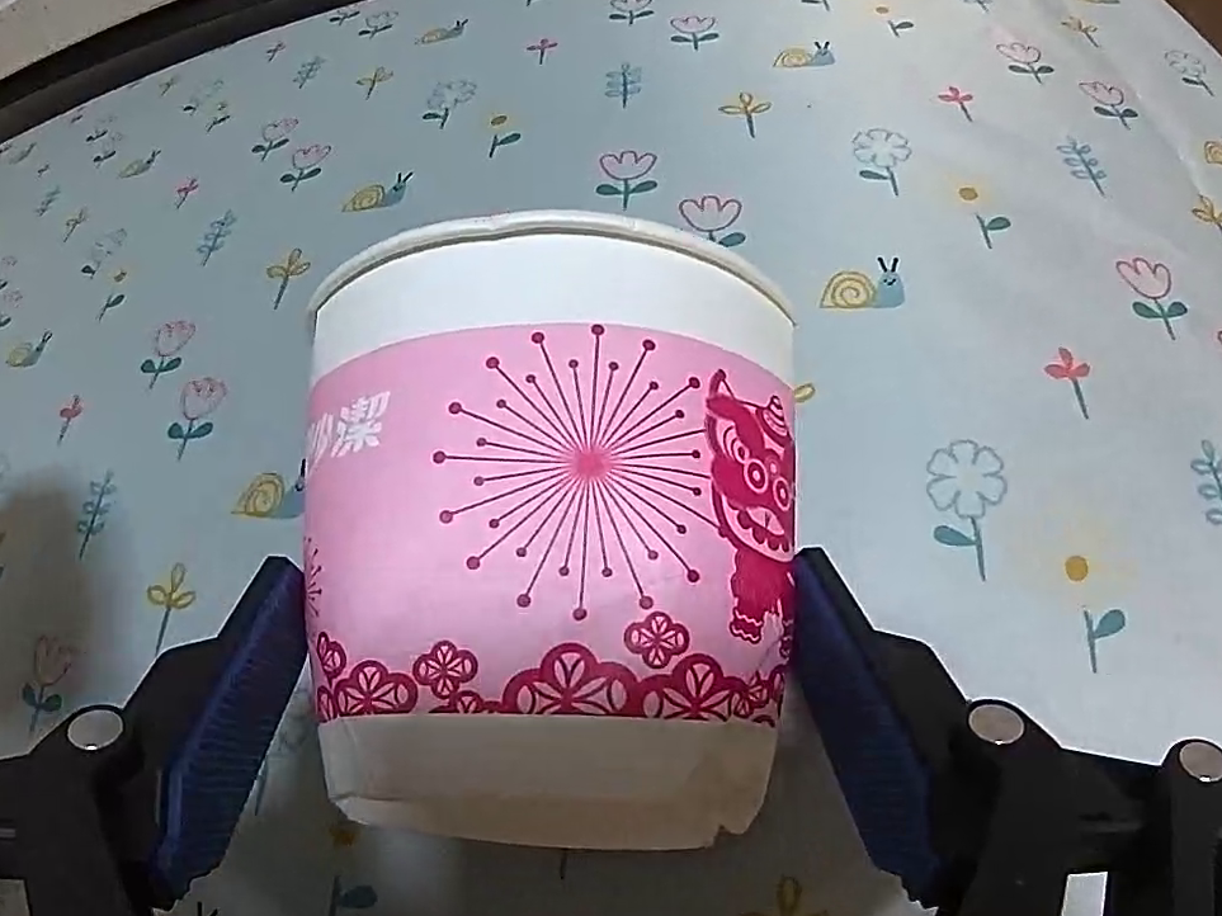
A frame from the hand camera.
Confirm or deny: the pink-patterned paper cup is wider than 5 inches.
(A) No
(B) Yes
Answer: A
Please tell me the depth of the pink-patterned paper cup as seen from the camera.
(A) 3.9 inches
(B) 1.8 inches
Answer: A
